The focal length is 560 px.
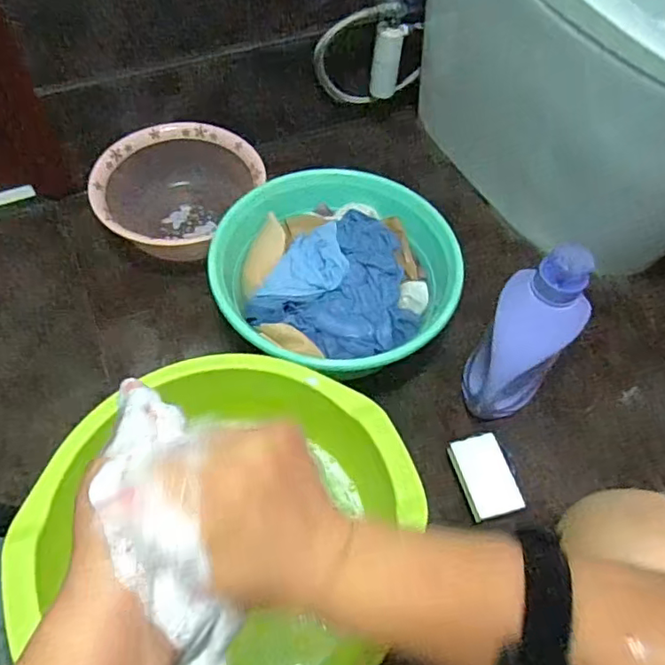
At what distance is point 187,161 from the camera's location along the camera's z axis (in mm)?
1073

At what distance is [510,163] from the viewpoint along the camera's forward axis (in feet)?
3.428

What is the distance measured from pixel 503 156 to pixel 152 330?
2.335ft

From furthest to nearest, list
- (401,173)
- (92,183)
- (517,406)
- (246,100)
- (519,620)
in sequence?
(401,173) → (246,100) → (92,183) → (517,406) → (519,620)

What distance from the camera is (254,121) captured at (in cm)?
112.7

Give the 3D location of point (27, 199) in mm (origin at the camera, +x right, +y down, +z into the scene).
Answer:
(-584, -253, 1062)

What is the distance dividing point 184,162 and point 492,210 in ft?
2.015

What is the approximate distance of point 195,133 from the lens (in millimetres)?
1054

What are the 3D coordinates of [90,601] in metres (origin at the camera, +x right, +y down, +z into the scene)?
(-0.102, 0.114, 0.237)

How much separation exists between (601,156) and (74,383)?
3.033 feet

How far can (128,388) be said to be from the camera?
0.317m

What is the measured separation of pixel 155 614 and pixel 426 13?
1.096 m

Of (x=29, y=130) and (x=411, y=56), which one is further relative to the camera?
(x=411, y=56)

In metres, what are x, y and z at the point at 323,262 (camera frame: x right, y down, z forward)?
(-0.015, -0.114, 0.905)

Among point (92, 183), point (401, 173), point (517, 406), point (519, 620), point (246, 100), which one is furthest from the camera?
point (401, 173)

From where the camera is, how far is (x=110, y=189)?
1.021 m

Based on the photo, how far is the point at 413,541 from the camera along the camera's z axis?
0.269 m

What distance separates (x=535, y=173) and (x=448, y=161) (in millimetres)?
221

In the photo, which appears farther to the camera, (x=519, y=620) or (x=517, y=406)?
(x=517, y=406)

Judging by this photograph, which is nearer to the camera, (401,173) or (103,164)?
(103,164)

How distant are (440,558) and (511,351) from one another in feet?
1.791

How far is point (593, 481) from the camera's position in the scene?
0.863 metres

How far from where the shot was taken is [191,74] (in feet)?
3.324
